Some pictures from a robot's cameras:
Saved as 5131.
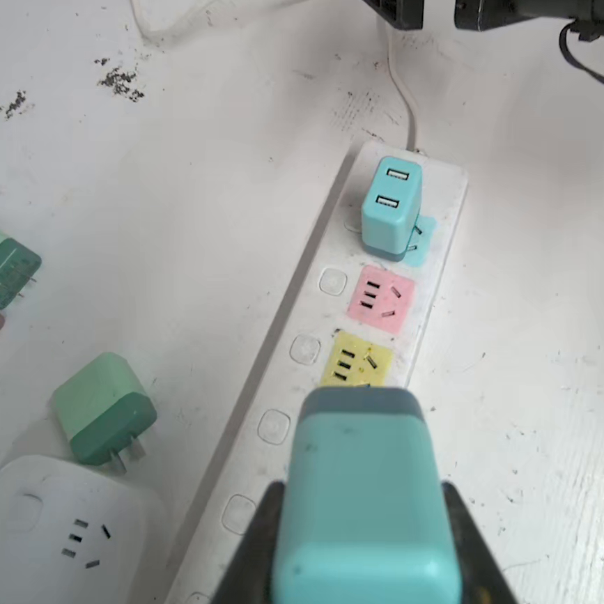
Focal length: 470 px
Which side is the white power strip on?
Right
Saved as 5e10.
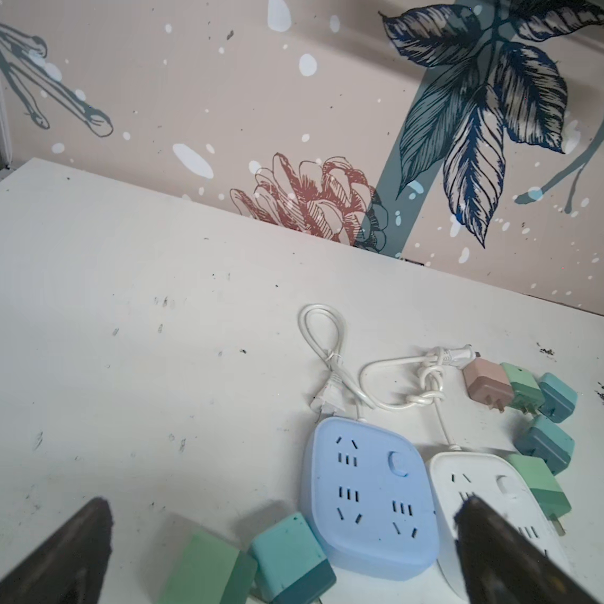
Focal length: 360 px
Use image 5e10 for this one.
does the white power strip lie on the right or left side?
Right
